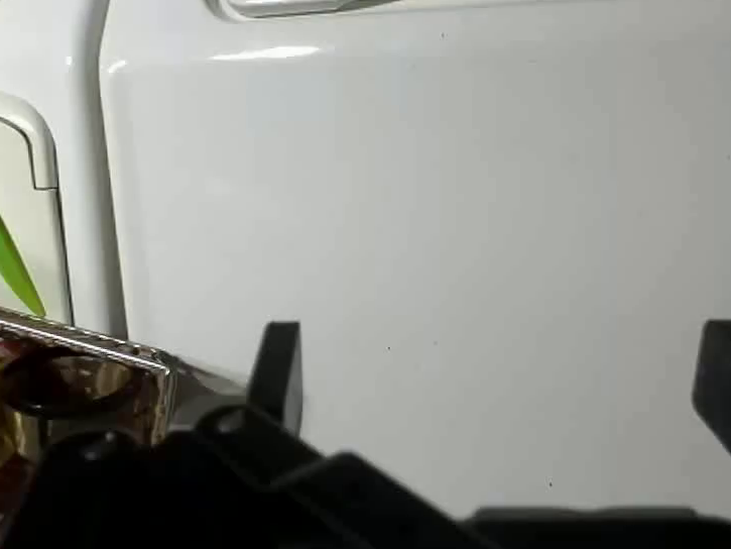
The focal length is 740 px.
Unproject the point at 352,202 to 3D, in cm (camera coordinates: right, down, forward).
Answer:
(-0.9, -4.8, 49.0)

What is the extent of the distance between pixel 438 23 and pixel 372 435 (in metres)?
0.283

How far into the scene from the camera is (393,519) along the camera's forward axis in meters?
0.088

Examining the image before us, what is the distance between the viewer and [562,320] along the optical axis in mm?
476

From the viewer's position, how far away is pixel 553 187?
0.456 metres

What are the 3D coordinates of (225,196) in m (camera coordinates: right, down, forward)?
(-0.097, -0.054, 0.511)

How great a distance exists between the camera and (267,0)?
46.8cm

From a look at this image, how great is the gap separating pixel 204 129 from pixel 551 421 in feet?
1.001

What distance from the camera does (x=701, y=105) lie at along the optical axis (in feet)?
1.395

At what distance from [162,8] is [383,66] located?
156 millimetres

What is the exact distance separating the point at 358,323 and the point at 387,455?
100 mm

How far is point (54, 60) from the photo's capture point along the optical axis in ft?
1.645

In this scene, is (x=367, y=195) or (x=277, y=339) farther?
(x=367, y=195)

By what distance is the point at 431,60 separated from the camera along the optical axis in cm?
45.5

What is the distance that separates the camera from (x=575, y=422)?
0.491m

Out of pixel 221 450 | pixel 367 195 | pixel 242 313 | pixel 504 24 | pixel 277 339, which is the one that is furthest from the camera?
pixel 242 313

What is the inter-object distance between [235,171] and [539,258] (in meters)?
0.211

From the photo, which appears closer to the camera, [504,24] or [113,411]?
[504,24]

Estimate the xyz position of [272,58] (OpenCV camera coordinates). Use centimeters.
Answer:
(-6.0, -14.1, 47.8)

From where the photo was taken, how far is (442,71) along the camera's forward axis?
0.455 meters

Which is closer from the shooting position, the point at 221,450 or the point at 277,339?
the point at 221,450

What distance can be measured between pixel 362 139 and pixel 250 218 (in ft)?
0.319

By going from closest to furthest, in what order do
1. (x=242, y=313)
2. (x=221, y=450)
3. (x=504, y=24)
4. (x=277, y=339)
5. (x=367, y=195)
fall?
(x=221, y=450) < (x=277, y=339) < (x=504, y=24) < (x=367, y=195) < (x=242, y=313)
